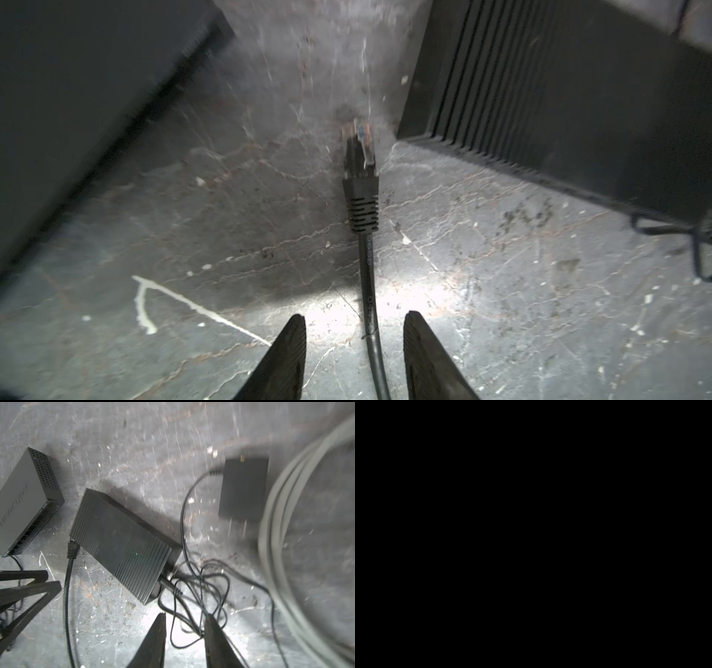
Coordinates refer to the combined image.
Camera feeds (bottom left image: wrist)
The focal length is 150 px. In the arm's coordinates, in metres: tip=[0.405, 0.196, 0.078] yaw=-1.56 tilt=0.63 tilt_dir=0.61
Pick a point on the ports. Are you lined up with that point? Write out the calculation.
Ports: pixel (27, 537)
Where the gripper would land if lowered straight down: (209, 588)
Offset right in the picture ≈ -0.323 m
Offset up in the picture ≈ 0.053 m
Picture right, in the arm's axes = (cos(yaw), sin(yaw)) = (cos(-1.56), sin(-1.56)) = (0.011, -1.000)
Picture up, in the arm's axes = (-sin(yaw), cos(yaw)) = (1.000, 0.011)
Move = offset right × picture right + offset up × picture up = -0.323 × (0.011, -1.000) + 0.053 × (1.000, 0.011) = (0.049, 0.324) m
New position = tip + move = (0.405, 0.196) + (0.049, 0.324) = (0.454, 0.520) m
Distance to move = √(0.049² + 0.324²) = 0.328 m
Lined up (within 0.02 m)? 0.328 ≥ 0.02, so no
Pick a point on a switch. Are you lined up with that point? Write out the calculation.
Switch: pixel (21, 498)
Where the gripper would land if lowered straight down: (209, 588)
Offset right in the picture ≈ -0.310 m
Offset up in the picture ≈ 0.114 m
Picture right, in the arm's axes = (cos(yaw), sin(yaw)) = (cos(-1.56), sin(-1.56)) = (0.011, -1.000)
Picture up, in the arm's axes = (-sin(yaw), cos(yaw)) = (1.000, 0.011)
Move = offset right × picture right + offset up × picture up = -0.310 × (0.011, -1.000) + 0.114 × (1.000, 0.011) = (0.111, 0.311) m
New position = tip + move = (0.405, 0.196) + (0.111, 0.311) = (0.516, 0.507) m
Distance to move = √(0.111² + 0.311²) = 0.330 m
Lined up (within 0.02 m)? 0.330 ≥ 0.02, so no
